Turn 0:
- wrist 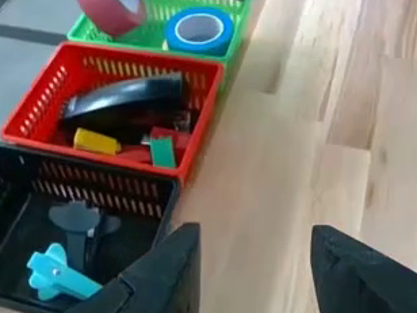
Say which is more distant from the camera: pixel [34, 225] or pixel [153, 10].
pixel [153, 10]

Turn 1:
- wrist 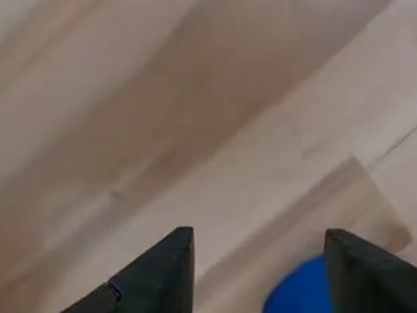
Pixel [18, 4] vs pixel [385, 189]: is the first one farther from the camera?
Nope

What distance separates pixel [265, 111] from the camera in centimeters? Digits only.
15.2

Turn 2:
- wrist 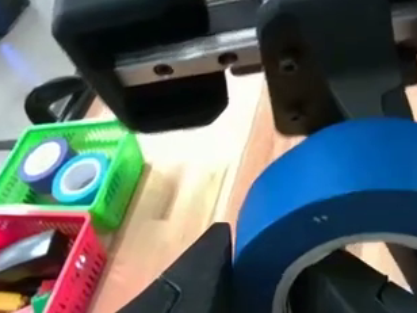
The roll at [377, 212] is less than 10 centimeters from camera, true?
Yep

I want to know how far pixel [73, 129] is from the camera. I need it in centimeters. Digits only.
48.3

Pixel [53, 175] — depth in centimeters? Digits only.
45.6

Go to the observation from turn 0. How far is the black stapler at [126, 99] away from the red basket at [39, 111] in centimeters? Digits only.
7.8

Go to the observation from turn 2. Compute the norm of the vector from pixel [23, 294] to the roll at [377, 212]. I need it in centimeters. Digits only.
40.4

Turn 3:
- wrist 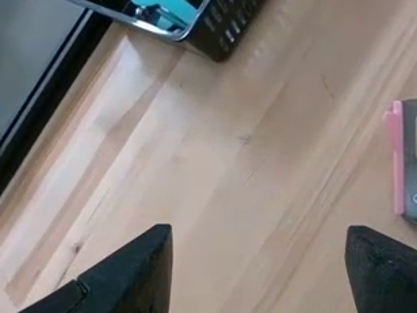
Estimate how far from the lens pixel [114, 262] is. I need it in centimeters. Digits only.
8.2

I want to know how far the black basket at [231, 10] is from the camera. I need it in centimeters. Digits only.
27.4

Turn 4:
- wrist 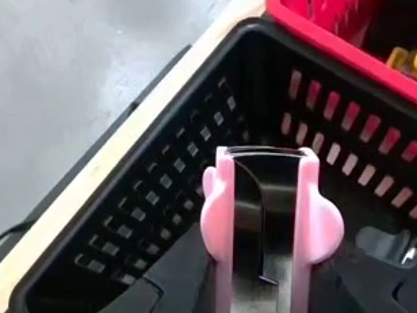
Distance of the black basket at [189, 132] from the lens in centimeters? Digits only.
13.1

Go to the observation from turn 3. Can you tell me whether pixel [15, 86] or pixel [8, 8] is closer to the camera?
pixel [15, 86]

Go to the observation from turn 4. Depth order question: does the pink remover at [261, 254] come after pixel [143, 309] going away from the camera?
Yep

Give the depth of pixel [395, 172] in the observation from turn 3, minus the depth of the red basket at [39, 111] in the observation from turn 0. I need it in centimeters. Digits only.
-16.8

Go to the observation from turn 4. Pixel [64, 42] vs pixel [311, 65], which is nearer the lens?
pixel [311, 65]

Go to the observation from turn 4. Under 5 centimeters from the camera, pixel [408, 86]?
Nope

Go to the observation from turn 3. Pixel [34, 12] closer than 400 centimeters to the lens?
Yep

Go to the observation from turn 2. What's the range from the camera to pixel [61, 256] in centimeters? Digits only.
37.6

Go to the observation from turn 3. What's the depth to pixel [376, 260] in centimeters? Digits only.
8.5

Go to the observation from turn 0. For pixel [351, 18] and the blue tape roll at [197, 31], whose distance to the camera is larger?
pixel [351, 18]

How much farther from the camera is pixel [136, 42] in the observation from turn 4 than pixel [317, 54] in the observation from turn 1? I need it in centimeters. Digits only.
102.6

